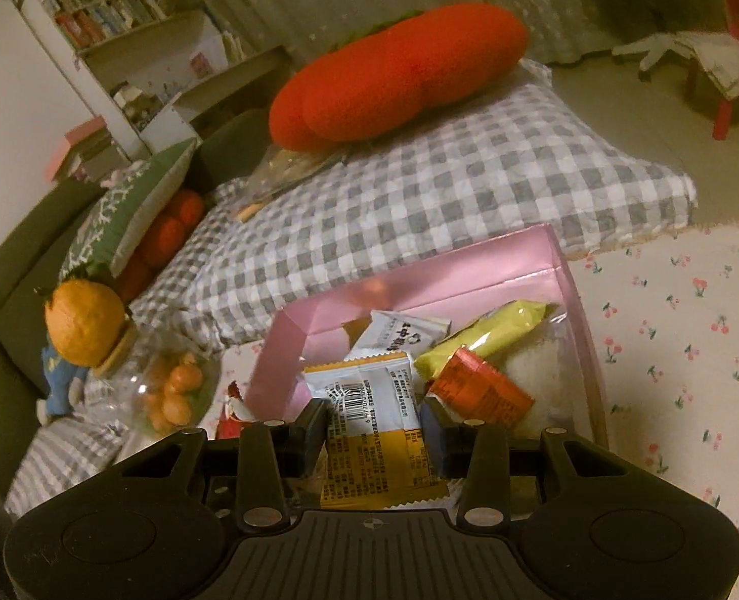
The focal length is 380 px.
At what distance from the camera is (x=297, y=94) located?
1.342 feet

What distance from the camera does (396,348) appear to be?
248 mm

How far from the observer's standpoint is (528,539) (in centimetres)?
4.6

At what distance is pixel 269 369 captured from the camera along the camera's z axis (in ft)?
1.055

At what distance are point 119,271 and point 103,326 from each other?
1.077ft

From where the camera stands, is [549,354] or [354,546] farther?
[549,354]

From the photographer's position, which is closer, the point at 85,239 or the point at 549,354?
the point at 549,354

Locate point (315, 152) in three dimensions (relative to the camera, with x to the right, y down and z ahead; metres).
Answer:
(-0.073, -0.199, 0.478)

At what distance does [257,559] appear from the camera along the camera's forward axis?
0.044 m

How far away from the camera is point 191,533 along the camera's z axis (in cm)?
4.7

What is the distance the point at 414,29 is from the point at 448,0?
4.910 feet

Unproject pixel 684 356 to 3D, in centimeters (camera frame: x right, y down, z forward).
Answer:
(19.3, 3.2, 17.0)

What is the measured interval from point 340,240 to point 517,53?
12.69 inches

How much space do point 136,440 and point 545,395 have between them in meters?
0.495

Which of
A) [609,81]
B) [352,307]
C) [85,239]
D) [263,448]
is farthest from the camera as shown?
[609,81]

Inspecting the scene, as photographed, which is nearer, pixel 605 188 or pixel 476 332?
pixel 476 332

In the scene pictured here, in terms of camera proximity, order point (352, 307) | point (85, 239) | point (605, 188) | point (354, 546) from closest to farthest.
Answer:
point (354, 546) < point (605, 188) < point (352, 307) < point (85, 239)

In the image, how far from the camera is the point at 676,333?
182mm

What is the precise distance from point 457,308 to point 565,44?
1.818 meters

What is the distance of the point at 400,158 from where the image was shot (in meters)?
0.379

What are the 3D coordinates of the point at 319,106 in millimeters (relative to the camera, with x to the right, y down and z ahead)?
(-55, -216, 378)

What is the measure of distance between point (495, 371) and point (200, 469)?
15.3 centimetres

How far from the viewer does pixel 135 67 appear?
4.228 feet
